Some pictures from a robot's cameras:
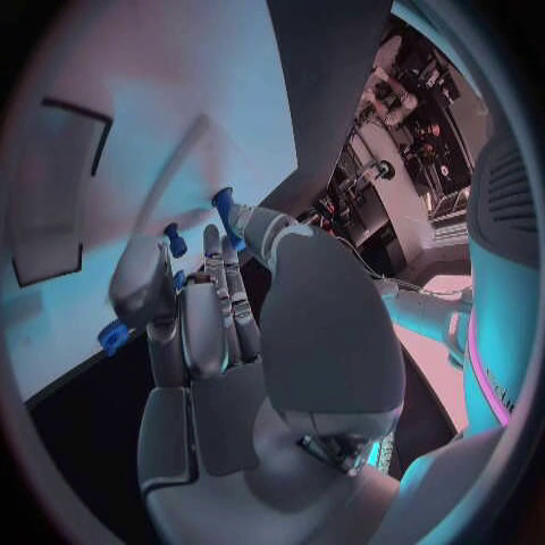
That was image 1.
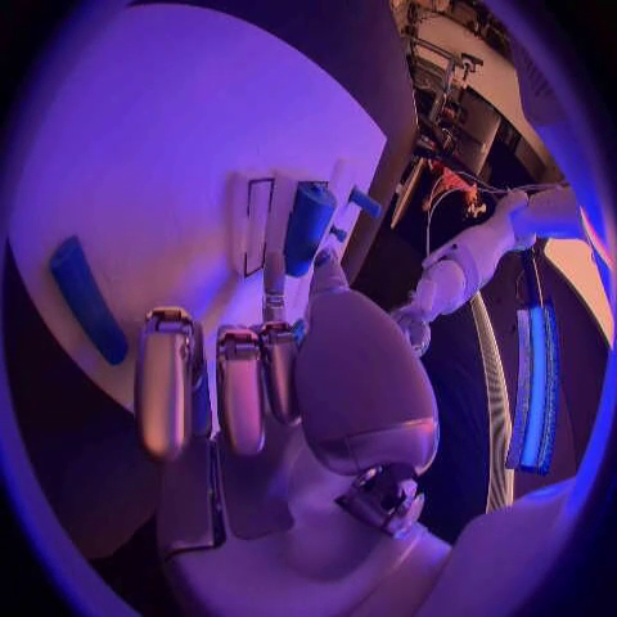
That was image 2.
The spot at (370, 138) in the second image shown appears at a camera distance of 172mm.
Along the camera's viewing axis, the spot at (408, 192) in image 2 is 1308mm out.
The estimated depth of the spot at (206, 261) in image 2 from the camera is 94mm.
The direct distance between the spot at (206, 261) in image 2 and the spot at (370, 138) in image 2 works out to 226mm.
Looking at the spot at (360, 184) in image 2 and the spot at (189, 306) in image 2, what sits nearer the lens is the spot at (189, 306) in image 2.
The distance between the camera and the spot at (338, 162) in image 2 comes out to 148mm.
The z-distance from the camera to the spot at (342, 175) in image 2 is 166mm.
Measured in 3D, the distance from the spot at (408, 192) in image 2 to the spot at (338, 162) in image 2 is 1675mm.
